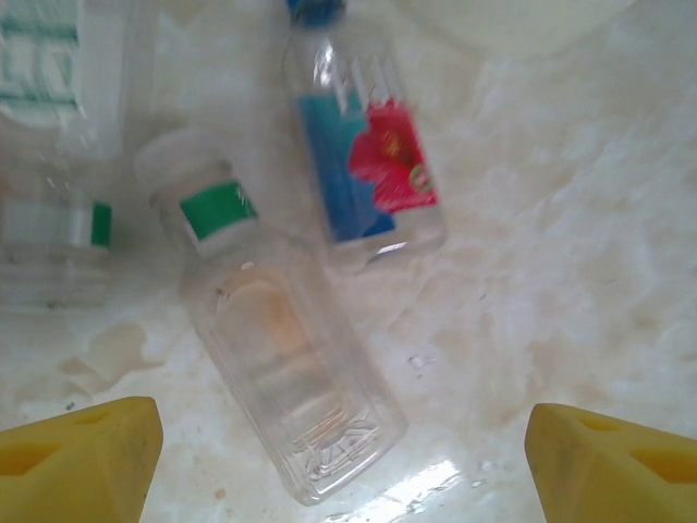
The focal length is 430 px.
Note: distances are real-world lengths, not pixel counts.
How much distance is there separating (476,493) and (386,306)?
117 millimetres

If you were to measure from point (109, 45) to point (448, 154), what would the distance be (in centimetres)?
19.0

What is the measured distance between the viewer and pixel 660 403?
0.929 ft

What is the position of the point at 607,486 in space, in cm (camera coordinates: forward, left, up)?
(6.8, -4.3, -3.6)

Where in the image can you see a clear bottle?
(277, 371)

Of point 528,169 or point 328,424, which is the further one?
point 528,169

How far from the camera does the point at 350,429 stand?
22.6cm

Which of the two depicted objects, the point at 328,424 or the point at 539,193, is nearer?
the point at 328,424

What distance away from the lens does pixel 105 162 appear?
215 millimetres

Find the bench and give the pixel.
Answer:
(566,241)

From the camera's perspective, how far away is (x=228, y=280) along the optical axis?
223 mm

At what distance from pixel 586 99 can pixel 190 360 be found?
318mm

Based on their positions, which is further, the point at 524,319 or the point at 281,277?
the point at 524,319

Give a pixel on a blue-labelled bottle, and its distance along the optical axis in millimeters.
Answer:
[364,163], 191 millimeters

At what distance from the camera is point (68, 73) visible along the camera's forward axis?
16.1cm

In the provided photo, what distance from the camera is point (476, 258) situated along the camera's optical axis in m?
0.263

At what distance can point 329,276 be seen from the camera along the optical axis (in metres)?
0.237

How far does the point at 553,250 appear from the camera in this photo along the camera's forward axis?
11.01 inches

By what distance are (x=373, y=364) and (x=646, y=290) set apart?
0.207 metres

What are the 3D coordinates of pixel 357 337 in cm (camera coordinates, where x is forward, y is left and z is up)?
(23.6, -0.9, -4.0)
